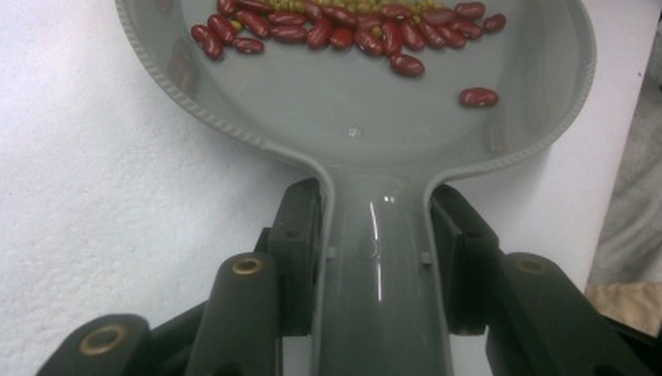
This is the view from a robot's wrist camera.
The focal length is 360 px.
Input: Which one is deeper in the image, the point at (x=603, y=149) or the point at (x=402, y=297)?
Output: the point at (x=603, y=149)
Input: Which one is deeper in the image, the point at (x=582, y=51) or the point at (x=293, y=248)?
Output: the point at (x=582, y=51)
Input: Which one is deeper in the image, the point at (x=221, y=9) or the point at (x=366, y=274)?
Output: the point at (x=221, y=9)
Input: I'd like to know the distance between the point at (x=221, y=9) and the point at (x=293, y=248).
Output: 13.3 centimetres
Input: Give me the range from the camera to the point at (x=583, y=114).
Output: 16.7 centimetres
